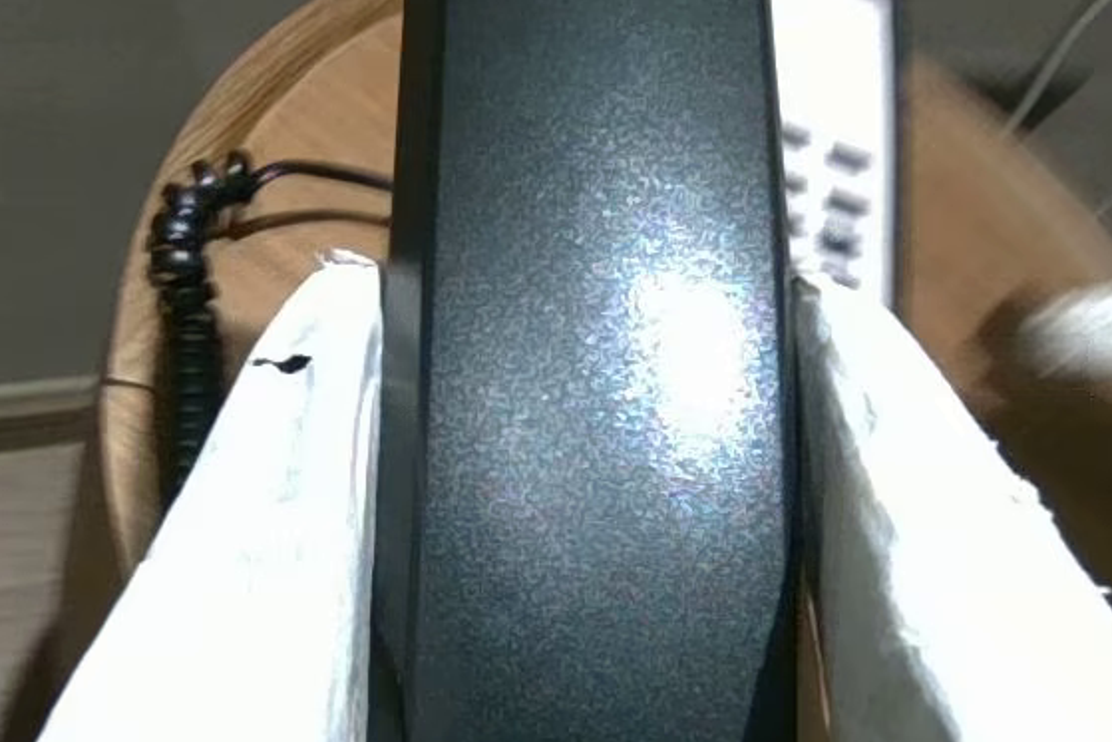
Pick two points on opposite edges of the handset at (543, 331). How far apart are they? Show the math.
True size ≈ 3.5 cm
Edge pixels: (392, 331), (784, 331)
Size in pixels = 784 - 392 = 392 px
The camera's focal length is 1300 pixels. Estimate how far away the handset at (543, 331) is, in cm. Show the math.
Distance from the camera = focal length × true size / size in pixels = 1300 × 3.5 / 392 = 11.6 cm
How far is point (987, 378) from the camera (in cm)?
46.1
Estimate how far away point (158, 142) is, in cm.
67.9
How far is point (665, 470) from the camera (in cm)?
11.0
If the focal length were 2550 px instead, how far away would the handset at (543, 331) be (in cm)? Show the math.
Distance from the camera = focal length × true size / size in pixels = 2550 × 3.5 / 392 = 22.8 cm
